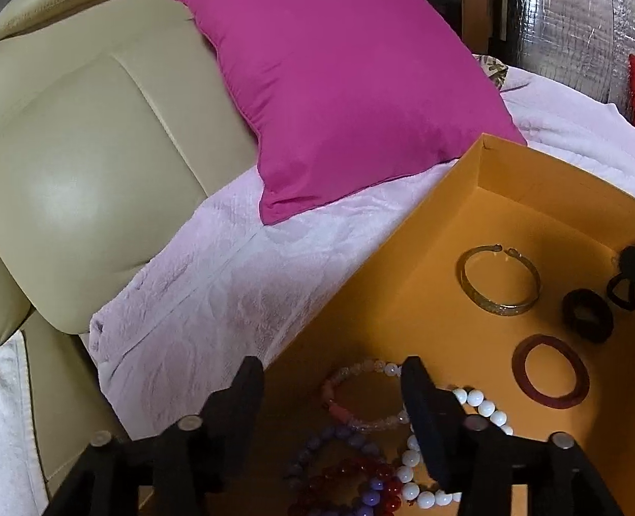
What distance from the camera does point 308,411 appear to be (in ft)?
0.535

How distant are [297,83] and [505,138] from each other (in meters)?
0.289

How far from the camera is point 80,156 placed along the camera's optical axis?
0.242m

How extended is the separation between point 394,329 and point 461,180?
0.447 feet

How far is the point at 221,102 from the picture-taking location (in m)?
0.316

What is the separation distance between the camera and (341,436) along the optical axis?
147 mm

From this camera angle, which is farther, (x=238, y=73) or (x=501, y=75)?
(x=501, y=75)

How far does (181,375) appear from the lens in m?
0.211

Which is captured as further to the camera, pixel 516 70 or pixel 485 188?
pixel 516 70

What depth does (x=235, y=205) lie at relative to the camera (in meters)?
0.309

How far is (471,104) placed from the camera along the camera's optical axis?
1.039 ft

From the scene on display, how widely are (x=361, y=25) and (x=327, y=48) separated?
0.213ft

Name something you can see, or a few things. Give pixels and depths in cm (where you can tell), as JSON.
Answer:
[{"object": "maroon bangle", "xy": [550, 372]}, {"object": "pale pink bead bracelet", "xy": [360, 392]}, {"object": "magenta cushion", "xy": [345, 102], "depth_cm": 26.1}]

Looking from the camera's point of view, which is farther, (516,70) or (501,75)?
(516,70)

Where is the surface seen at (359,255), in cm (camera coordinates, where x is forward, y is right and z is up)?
(25.2, 3.4, 0.2)

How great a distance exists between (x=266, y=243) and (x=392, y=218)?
11.5 cm

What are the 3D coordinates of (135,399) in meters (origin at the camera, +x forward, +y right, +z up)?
(0.214, -0.157, -0.116)

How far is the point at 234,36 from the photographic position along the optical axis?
0.258 meters
